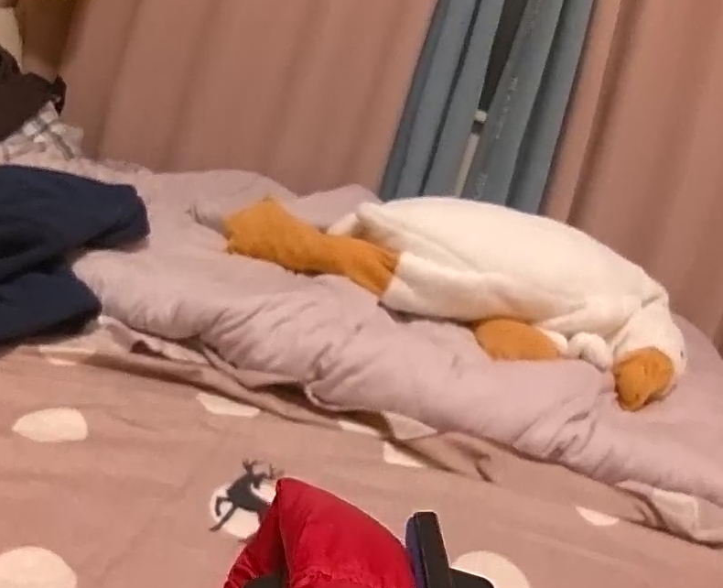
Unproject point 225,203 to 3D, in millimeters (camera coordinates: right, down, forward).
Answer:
(-267, -183, 1091)

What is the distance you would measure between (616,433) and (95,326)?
0.618 meters

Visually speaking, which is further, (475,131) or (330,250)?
(475,131)

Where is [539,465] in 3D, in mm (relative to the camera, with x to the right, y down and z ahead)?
(185, 174, 544)

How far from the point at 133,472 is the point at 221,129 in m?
1.177

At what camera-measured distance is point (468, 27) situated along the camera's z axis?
125.0cm

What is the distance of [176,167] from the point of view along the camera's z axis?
4.768ft

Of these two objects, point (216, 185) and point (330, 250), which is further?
point (216, 185)

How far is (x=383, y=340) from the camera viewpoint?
1.989ft

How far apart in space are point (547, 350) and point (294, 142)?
0.923 meters

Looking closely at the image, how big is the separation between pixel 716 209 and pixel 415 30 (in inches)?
34.30

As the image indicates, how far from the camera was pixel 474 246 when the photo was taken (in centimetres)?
76.5

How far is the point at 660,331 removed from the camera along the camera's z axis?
0.807 metres

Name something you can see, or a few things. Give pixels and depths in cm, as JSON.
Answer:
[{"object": "lilac quilt", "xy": [343, 344], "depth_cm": 59.6}, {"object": "bed", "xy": [32, 491], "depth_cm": 34.6}]

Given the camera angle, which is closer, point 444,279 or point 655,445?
point 655,445

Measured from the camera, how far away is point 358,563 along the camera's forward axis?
0.298 ft

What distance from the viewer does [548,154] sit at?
49.97 inches

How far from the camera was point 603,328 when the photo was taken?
0.758 meters
